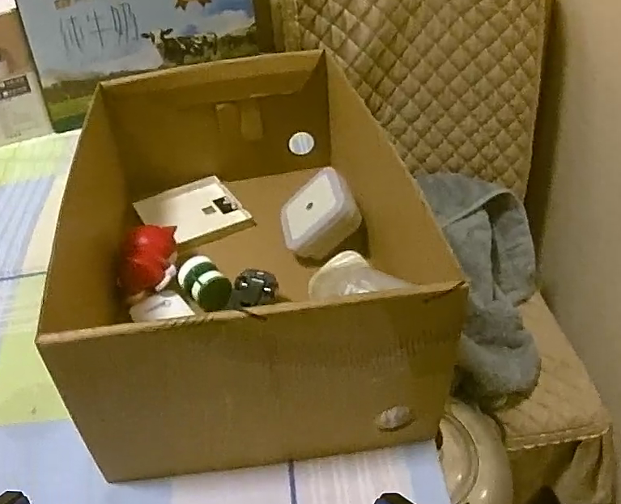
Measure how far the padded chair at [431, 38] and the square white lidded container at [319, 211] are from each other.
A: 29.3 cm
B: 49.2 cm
B
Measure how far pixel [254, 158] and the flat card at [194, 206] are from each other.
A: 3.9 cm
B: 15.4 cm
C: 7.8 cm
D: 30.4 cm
C
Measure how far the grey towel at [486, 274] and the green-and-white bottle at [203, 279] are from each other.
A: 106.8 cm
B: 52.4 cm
B
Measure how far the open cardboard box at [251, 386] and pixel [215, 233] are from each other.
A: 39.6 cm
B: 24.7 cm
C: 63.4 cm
B
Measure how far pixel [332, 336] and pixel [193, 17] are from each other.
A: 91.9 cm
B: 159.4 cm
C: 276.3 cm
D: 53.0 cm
D
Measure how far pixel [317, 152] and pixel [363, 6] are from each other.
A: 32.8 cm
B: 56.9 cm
A
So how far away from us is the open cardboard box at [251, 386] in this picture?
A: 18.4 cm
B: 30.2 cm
B
